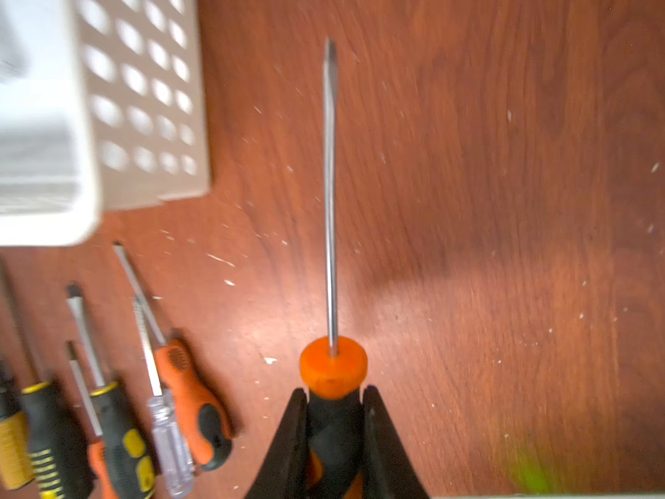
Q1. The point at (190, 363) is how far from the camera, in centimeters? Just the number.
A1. 19.7

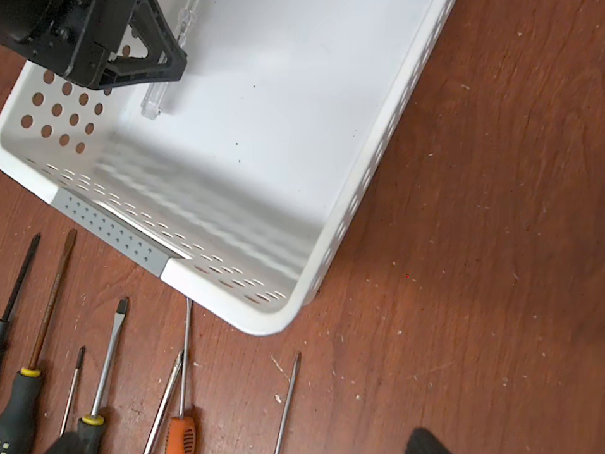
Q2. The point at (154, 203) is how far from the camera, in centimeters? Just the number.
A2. 28.6

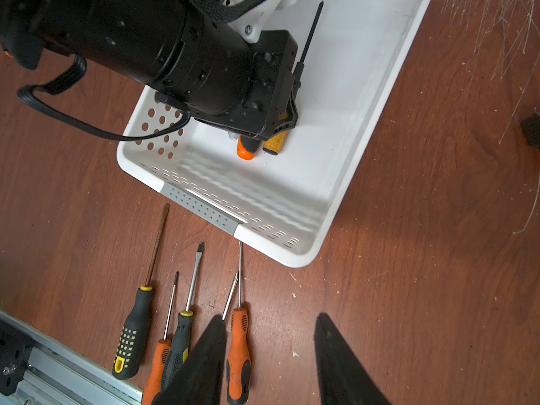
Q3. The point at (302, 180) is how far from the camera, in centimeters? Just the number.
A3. 25.6

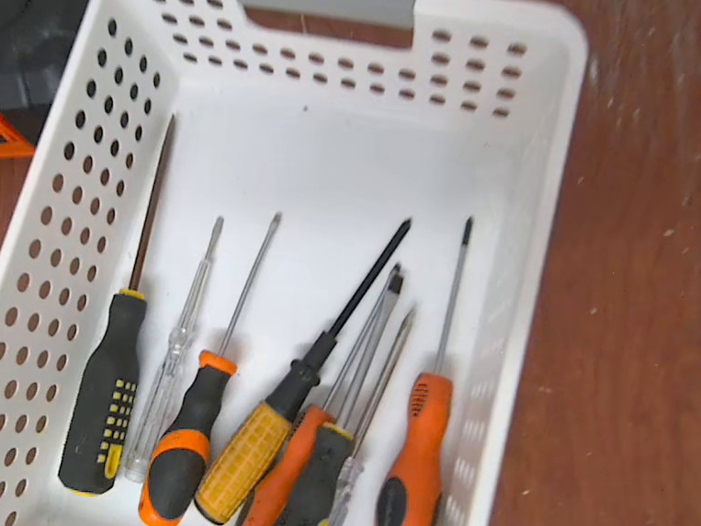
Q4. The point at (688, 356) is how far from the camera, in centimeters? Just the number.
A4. 29.1

